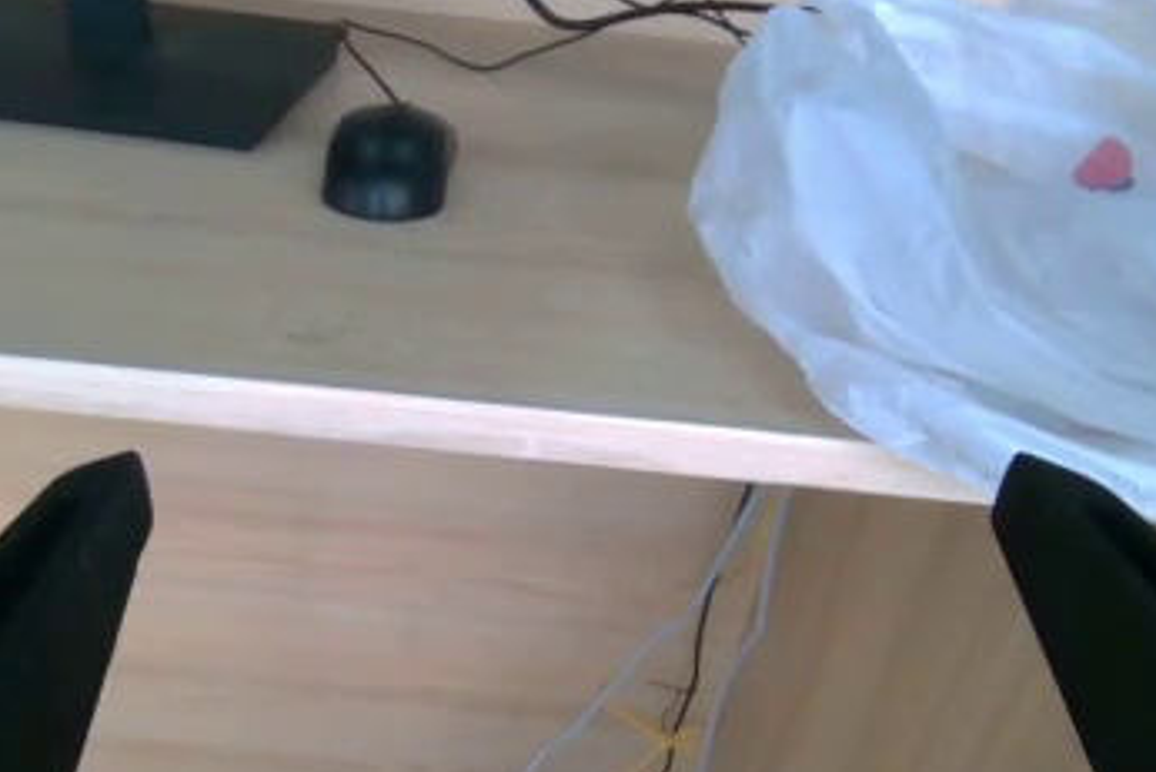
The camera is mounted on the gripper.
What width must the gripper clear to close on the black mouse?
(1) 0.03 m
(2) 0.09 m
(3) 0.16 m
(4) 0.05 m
(4)
